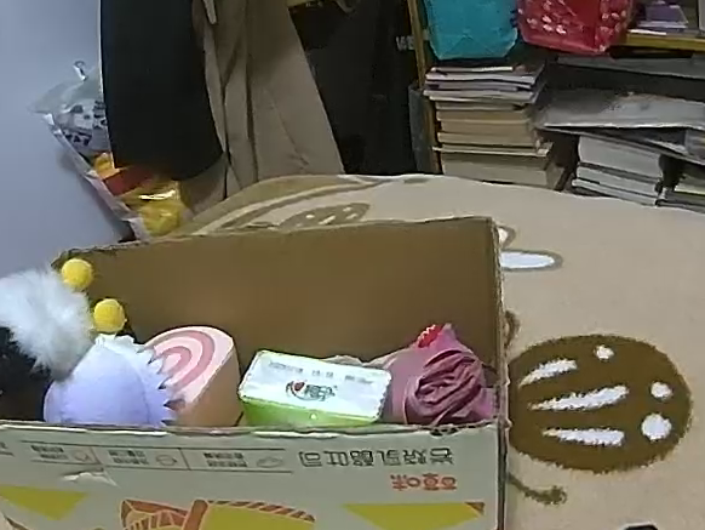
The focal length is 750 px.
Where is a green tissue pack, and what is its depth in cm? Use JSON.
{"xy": [315, 388], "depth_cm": 27.0}
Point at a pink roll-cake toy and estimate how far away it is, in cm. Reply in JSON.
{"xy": [200, 368], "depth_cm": 39.4}
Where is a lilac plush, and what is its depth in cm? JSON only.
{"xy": [103, 392], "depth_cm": 32.8}
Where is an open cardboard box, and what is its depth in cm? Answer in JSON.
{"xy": [254, 507], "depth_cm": 29.5}
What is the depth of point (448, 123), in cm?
123.1
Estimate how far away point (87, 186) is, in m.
1.44
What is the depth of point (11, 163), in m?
1.30
